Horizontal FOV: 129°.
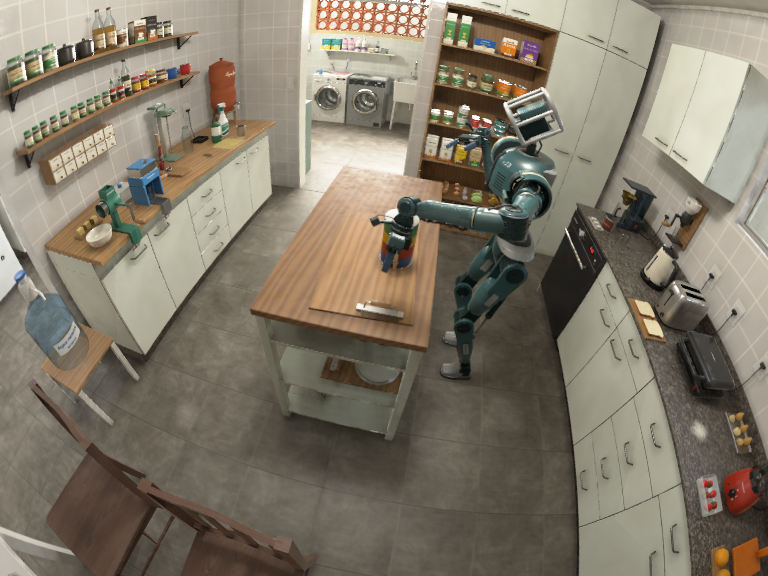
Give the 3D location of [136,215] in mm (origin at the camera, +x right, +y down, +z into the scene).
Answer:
(-1304, -382, 1446)

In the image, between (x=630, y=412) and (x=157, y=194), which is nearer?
(x=630, y=412)

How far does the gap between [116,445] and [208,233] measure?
1546mm

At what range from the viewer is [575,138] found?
2.30 metres

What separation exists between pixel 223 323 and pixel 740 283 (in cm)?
306.6

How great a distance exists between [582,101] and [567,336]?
5.939 feet

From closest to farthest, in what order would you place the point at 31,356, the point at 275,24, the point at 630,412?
the point at 630,412
the point at 31,356
the point at 275,24

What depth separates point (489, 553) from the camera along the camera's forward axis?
4.095ft

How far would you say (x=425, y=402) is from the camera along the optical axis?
73.51 inches

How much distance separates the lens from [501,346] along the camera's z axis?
2.22m

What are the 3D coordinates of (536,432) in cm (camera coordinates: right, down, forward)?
(90.1, 85.4, 176.0)

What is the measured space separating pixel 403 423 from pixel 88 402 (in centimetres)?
173.7

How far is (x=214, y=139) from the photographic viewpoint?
216.2 centimetres

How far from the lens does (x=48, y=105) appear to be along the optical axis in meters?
0.97

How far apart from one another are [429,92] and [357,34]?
3.44m

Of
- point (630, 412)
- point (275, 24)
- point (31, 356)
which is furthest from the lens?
point (275, 24)

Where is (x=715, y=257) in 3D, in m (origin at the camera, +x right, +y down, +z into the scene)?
(1.837, -0.169, 1.254)

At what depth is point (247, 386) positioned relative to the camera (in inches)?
70.90

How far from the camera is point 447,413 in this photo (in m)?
1.83

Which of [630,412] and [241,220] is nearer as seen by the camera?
[630,412]

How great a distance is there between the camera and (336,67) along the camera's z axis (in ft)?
16.91

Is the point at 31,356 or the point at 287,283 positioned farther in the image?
the point at 31,356

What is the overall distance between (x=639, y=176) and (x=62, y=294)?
161.48 inches
